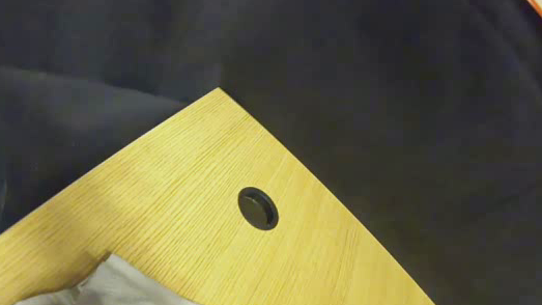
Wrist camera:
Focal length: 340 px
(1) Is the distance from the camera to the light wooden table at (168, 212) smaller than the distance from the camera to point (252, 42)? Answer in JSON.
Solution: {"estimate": true}
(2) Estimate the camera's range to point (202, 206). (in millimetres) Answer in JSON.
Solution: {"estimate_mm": 321}
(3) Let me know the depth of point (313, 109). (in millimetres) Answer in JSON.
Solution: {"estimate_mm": 434}
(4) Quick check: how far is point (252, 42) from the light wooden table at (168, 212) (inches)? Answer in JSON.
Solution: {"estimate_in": 10.0}
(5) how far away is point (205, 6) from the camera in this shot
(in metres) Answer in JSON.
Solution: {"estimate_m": 0.367}
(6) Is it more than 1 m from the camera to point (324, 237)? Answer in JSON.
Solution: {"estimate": false}
